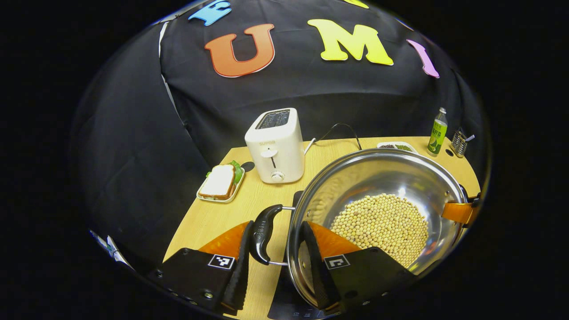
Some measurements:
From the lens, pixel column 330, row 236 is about 10 cm away.
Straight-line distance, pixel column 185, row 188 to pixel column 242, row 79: 61 cm.
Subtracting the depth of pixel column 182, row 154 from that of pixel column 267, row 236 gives -44 cm.
